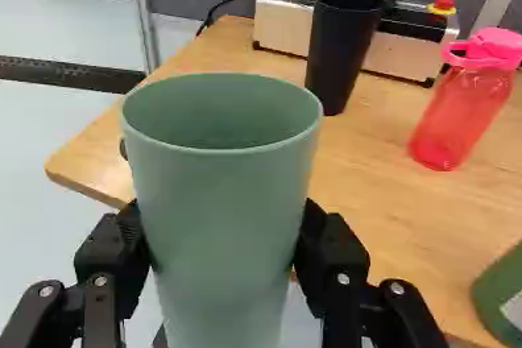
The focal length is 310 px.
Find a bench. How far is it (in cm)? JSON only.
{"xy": [384, 208], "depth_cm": 36.5}
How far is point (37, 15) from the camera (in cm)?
264.7
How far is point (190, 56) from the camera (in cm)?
64.3
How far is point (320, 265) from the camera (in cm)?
12.7
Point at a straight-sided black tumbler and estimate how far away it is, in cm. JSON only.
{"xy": [340, 50], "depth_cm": 42.2}
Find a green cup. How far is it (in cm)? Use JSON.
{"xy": [220, 235], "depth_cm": 11.2}
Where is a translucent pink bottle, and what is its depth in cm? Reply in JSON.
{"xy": [460, 108], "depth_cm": 35.4}
